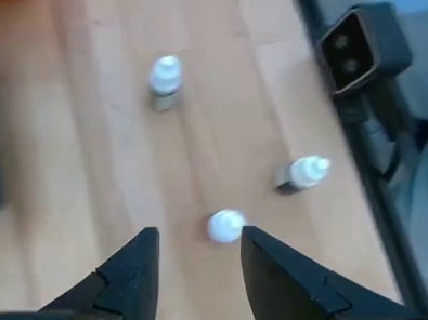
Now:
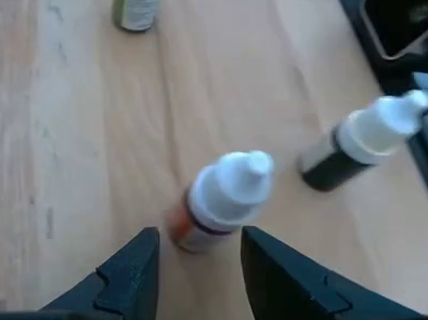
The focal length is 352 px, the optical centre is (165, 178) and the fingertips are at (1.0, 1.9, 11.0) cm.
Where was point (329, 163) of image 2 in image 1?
[286, 186]
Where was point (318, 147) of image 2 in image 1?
[283, 170]
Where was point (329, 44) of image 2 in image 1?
[298, 76]
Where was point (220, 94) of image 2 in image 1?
[221, 140]
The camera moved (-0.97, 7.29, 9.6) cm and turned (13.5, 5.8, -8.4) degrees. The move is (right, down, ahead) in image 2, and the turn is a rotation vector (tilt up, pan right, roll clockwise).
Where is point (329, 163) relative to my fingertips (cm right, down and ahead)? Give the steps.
Same point in image 1: (286, 186)
Lens distortion: small
Corrected for the turn = (286, 186) rotated by (-13.5, -5.8, 8.4) degrees = (243, 285)
Parallax in y = 285 - 163 = 122 px
Pixels from centre = 285 - 178 = 107 px
Depth = (focal length * move down - pixels from centre * move ahead) / parallax = (352 * 7.29 - 107 * 9.6) / 122 = (2566.08 - 1027.2) / 122 = 1538.88 / 122 = 12.6 cm
Right of the camera = (x - centre x) * depth / focal length = (329 - 165) * 12.6 / 352 = 5.9 cm
Down from the camera = (y - centre y) * depth / focal length = (163 - 178) * 12.6 / 352 = -0.5 cm
Offset = (right, down, depth) - fingertips = (5.9, -0.5, 12.6) - (1.0, 1.9, 11.0) = (4.9, -2.4, 1.6) cm
Between the fingers? no
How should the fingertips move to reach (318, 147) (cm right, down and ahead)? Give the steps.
Same point in image 1: (283, 170)
Lens distortion: small
Corrected for the turn = (283, 170) rotated by (-13.5, -5.8, 8.4) degrees = (241, 268)
Parallax in y = 268 - 147 = 121 px
Pixels from centre = 268 - 178 = 90 px
Depth = (focal length * move down - pixels from centre * move ahead) / parallax = (352 * 7.29 - 90 * 9.6) / 121 = (2566.08 - 864) / 121 = 1702.08 / 121 = 14.1 cm
Right of the camera = (x - centre x) * depth / focal length = (318 - 165) * 14.1 / 352 = 6.1 cm
Down from the camera = (y - centre y) * depth / focal length = (147 - 178) * 14.1 / 352 = -1.2 cm
Offset = (right, down, depth) - fingertips = (6.1, -1.2, 14.1) - (1.0, 1.9, 11.0) = (5.1, -3.1, 3.1) cm
Between the fingers? no
